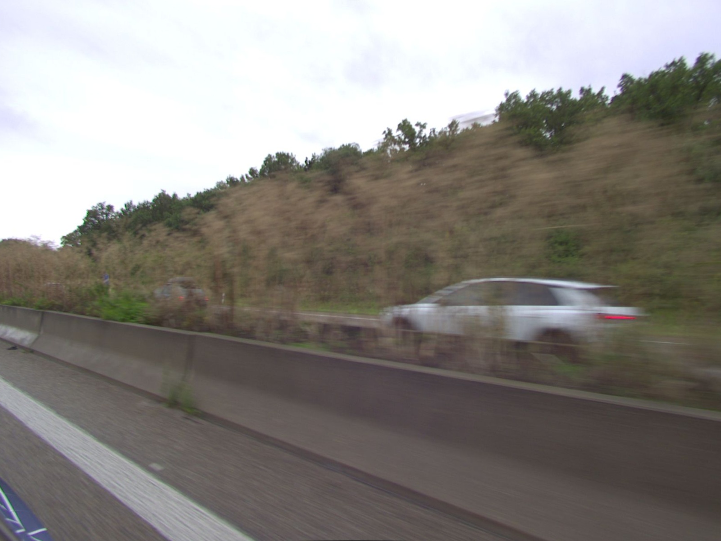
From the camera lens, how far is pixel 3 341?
1026 centimetres

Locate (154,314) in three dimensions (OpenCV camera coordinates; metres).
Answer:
(-3.12, 0.65, 6.80)

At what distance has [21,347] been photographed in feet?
30.7

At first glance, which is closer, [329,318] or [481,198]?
[481,198]

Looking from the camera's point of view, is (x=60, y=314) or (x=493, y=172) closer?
(x=493, y=172)

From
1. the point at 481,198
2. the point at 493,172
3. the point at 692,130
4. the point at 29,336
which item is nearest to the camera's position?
the point at 692,130

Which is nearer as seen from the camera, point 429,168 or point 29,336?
point 429,168

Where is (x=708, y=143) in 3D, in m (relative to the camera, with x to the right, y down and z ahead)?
(1.90, -0.68, 2.47)

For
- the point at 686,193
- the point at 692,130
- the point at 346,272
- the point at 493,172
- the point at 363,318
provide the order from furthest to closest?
the point at 363,318
the point at 346,272
the point at 493,172
the point at 686,193
the point at 692,130

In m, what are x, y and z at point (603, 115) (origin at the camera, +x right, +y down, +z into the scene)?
(1.64, -1.02, 3.04)

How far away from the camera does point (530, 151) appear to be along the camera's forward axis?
3.34m

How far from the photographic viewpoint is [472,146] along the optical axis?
3331 mm

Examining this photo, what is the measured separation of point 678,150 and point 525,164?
1008 mm

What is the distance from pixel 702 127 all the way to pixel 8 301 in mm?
15684

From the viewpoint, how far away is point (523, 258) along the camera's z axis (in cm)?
341

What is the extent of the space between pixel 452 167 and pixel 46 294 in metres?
12.3

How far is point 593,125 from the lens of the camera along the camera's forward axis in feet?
10.1

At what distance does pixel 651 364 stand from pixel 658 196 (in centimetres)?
101

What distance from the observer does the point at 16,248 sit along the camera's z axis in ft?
43.8

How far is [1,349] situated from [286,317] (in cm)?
739

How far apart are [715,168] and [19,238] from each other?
16925mm

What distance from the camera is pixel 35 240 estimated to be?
1302 centimetres

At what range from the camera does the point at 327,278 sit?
19.0ft
